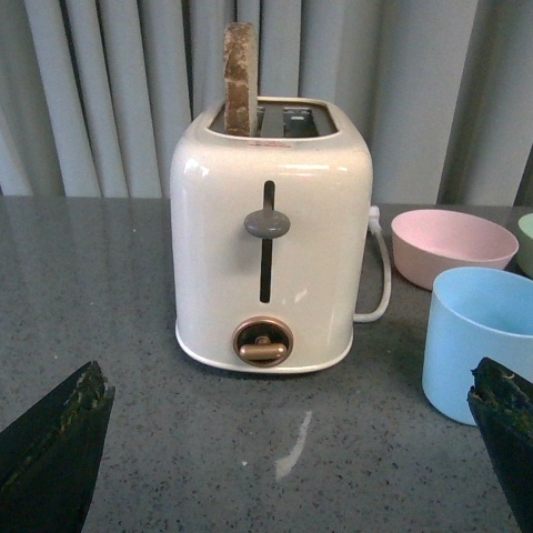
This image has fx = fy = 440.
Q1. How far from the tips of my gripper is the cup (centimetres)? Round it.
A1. 26 cm in a straight line.

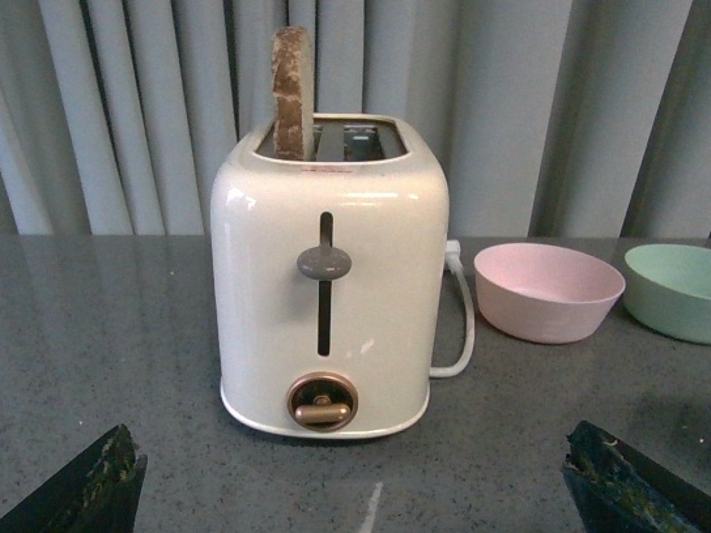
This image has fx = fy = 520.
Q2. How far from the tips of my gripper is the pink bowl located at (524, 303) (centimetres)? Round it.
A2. 34 cm in a straight line.

